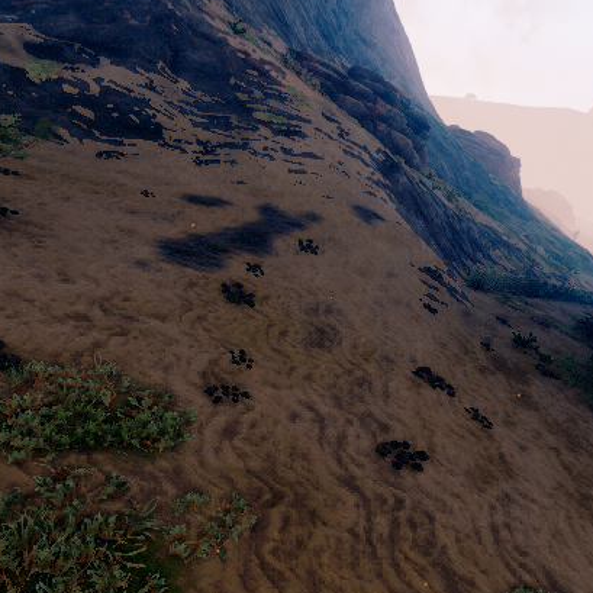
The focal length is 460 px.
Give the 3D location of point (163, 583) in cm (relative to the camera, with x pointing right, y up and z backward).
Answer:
(-88, -191, -291)

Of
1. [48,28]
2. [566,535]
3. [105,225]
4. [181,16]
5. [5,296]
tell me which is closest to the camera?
[566,535]

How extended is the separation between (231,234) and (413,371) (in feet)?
19.1

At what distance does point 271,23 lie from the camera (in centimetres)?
3535

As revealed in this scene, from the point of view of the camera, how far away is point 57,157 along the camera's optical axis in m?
13.9

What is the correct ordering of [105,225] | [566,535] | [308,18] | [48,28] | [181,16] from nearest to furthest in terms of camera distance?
[566,535]
[105,225]
[48,28]
[181,16]
[308,18]

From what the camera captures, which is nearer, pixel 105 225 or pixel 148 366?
pixel 148 366

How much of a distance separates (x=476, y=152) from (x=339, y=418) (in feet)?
225

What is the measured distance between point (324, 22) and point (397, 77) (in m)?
18.4

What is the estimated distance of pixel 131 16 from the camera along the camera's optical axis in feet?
71.5

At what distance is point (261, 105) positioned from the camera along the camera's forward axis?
20859 millimetres

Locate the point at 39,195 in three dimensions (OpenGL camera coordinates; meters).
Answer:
(-5.52, 2.12, -10.55)

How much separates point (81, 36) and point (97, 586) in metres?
22.8

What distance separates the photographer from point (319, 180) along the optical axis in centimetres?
1712

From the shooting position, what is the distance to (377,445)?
217 inches

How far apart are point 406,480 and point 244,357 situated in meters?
2.77

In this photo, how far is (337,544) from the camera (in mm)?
3812

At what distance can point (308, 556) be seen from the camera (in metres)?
3.58

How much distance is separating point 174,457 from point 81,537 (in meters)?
1.26

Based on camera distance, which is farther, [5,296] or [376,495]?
[5,296]

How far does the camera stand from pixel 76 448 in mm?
3819

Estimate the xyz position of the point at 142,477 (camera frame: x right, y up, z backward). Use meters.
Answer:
(-1.30, -1.54, -3.82)

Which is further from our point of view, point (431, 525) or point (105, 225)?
point (105, 225)
